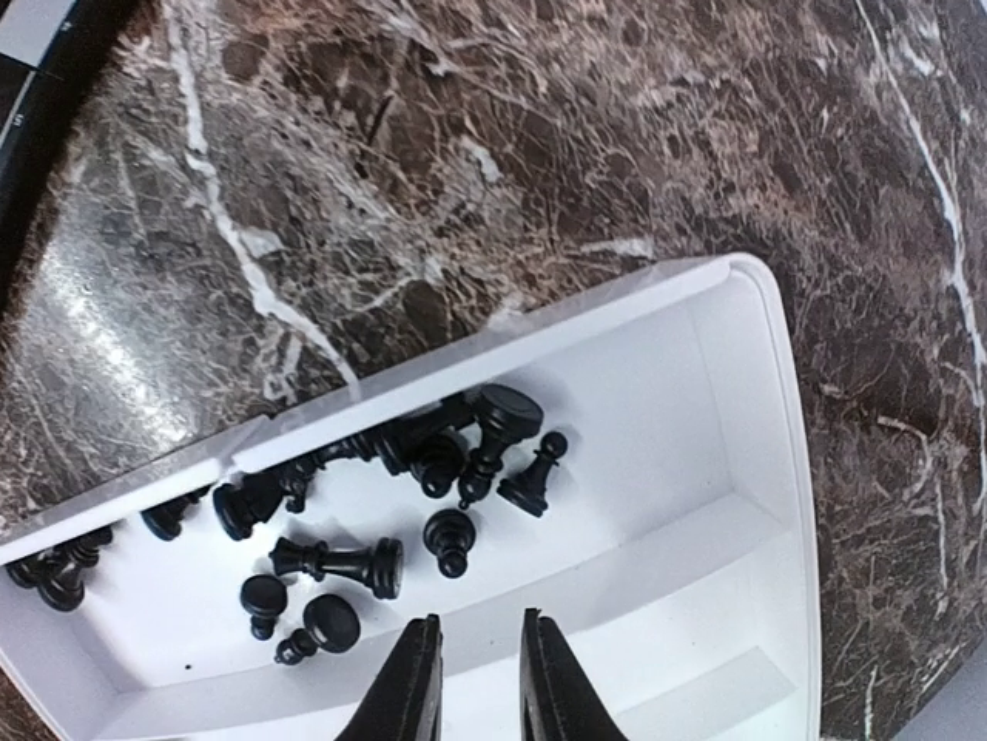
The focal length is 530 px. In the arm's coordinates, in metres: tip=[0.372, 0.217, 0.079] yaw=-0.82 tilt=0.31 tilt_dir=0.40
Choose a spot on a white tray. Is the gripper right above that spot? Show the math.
White tray: at (670, 556)
Where the gripper would land: (460, 521)
Gap right in the image: about 0.064 m
Gap up in the image: about -0.013 m
Image right, in the arm's axes = (cos(yaw), sin(yaw)) = (cos(-0.82), sin(-0.82)) = (0.682, -0.731)
Image up, in the arm's axes = (-sin(yaw), cos(yaw)) = (0.731, 0.682)
Move = gap right * image right + gap up * image up = 0.064 * (0.682, -0.731) + (-0.013) * (0.731, 0.682) = (0.034, -0.056) m
Target = tip + move = (0.372, 0.217) + (0.034, -0.056) = (0.406, 0.161) m
Length of the move = sqrt(0.034^2 + (-0.056)^2) = 0.066 m
Lined up (within 0.02 m)? 0.066 >= 0.02, so no
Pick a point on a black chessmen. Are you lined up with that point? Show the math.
Black chessmen: at (330, 621)
Where the gripper would land: (460, 521)
Gap right in the image: about -0.040 m
Gap up in the image: about -0.033 m
Image right, in the arm's axes = (cos(yaw), sin(yaw)) = (cos(-0.82), sin(-0.82)) = (0.682, -0.731)
Image up, in the arm's axes = (-sin(yaw), cos(yaw)) = (0.731, 0.682)
Move = gap right * image right + gap up * image up = -0.040 * (0.682, -0.731) + (-0.033) * (0.731, 0.682) = (-0.051, 0.007) m
Target = tip + move = (0.372, 0.217) + (-0.051, 0.007) = (0.321, 0.224) m
Length of the move = sqrt((-0.051)^2 + 0.007^2) = 0.051 m
Lined up (within 0.02 m)? 0.051 >= 0.02, so no
